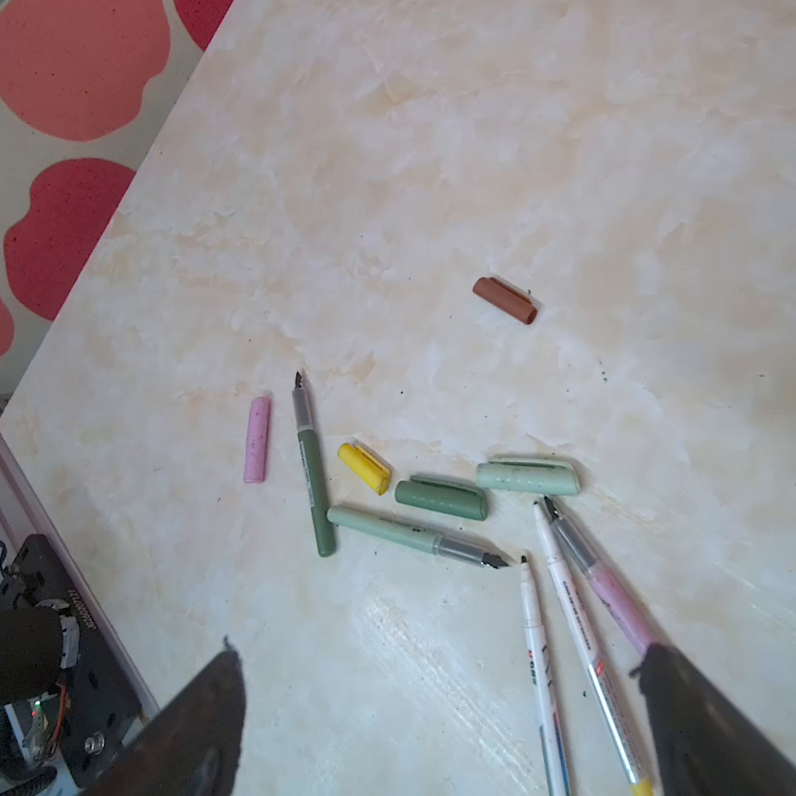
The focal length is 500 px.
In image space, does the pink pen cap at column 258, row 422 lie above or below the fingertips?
above
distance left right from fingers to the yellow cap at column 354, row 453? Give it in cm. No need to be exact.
left: 5
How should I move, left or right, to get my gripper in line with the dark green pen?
left
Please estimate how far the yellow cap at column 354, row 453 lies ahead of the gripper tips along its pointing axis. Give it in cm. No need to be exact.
21
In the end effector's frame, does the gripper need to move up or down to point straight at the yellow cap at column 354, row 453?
down
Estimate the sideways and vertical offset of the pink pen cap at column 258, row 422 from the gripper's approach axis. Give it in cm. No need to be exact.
left: 13, down: 10
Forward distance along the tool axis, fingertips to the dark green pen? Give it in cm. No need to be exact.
23
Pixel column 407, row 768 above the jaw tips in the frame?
no
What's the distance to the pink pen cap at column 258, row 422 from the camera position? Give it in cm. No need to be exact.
37
